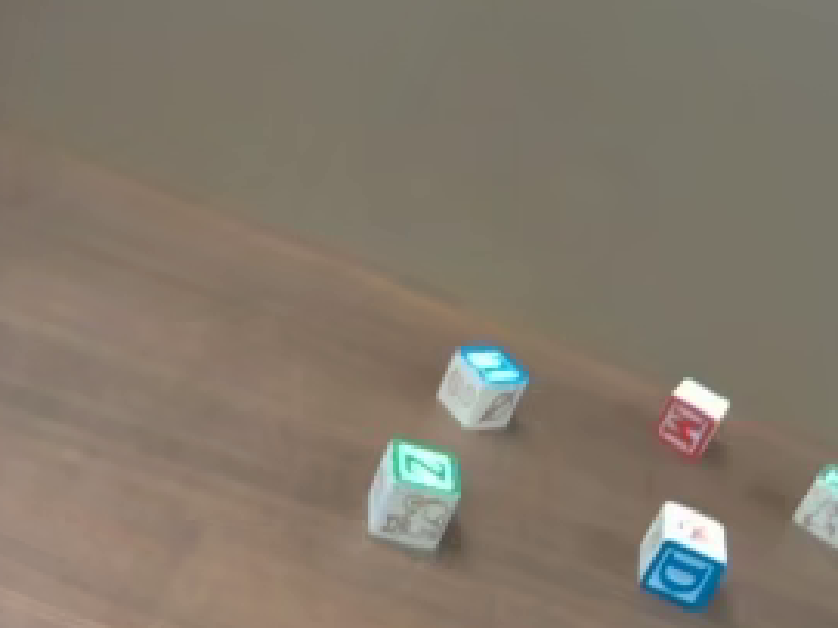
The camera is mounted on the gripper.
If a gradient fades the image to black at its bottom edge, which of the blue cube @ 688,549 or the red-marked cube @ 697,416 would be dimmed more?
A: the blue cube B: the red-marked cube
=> A
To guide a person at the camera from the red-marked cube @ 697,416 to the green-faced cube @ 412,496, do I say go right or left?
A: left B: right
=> A
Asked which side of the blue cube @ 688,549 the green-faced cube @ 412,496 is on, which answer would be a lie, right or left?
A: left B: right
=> B
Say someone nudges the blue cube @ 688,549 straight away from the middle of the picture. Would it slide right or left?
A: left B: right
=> B
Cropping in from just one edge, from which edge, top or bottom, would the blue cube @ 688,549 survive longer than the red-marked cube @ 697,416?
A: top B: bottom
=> A
